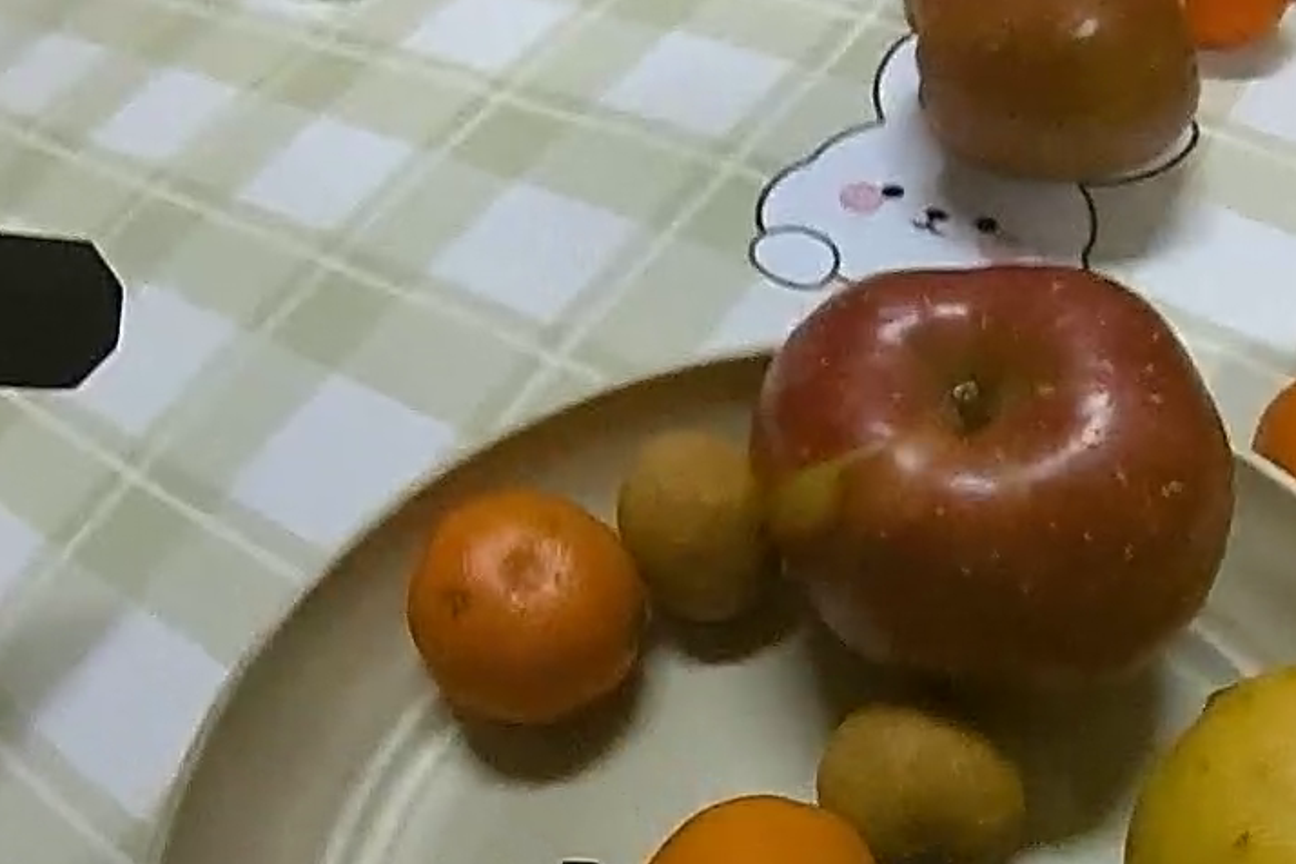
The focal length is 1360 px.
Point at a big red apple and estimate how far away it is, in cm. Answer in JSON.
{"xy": [993, 472], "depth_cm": 16.7}
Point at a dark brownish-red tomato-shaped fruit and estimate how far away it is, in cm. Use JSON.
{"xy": [1053, 46], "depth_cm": 23.6}
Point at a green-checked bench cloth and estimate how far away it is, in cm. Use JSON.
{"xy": [529, 71], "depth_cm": 31.5}
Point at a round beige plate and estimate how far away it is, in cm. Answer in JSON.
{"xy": [311, 728], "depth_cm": 20.7}
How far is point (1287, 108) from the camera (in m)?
0.28
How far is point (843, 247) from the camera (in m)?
0.27
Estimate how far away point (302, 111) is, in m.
0.32
